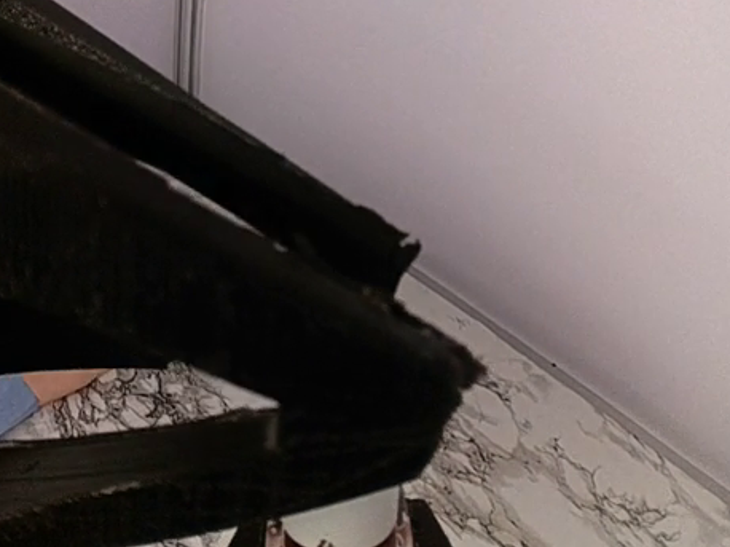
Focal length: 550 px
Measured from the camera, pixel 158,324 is 3.7cm away.
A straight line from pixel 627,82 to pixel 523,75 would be 10.1cm long.
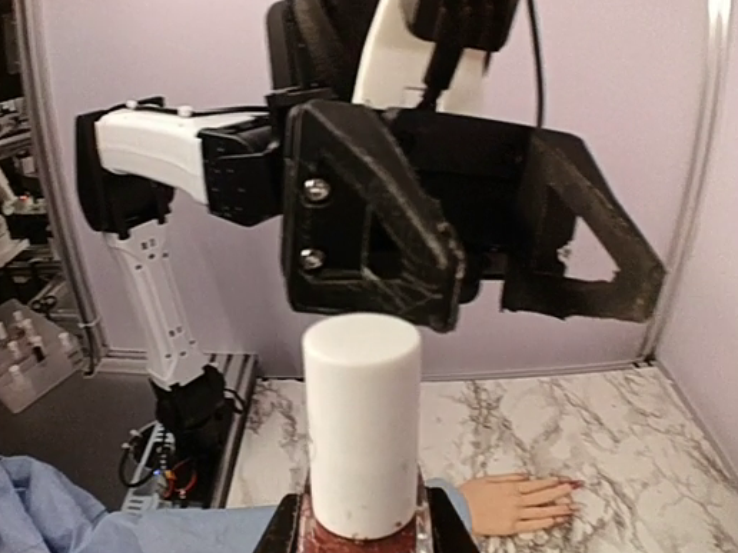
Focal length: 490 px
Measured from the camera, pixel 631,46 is 60.4cm away.
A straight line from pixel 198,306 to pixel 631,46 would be 80.3cm long.
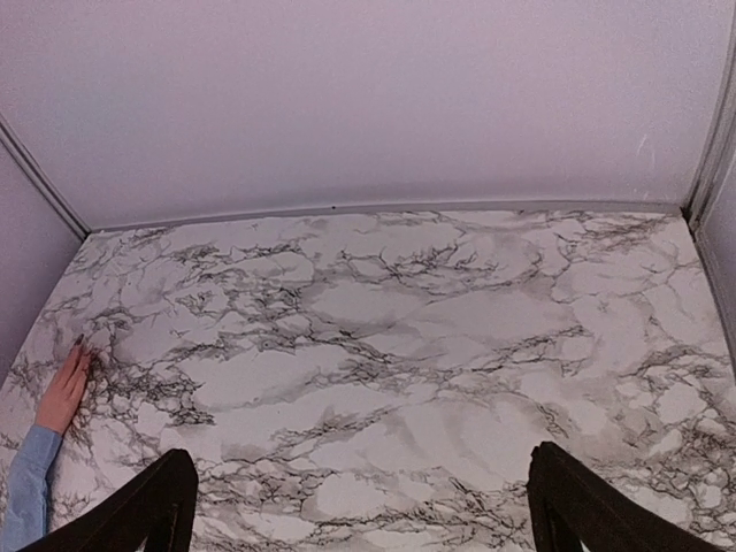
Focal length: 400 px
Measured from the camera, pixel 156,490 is 7.4cm away.
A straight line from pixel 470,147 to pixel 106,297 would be 62.6cm long.
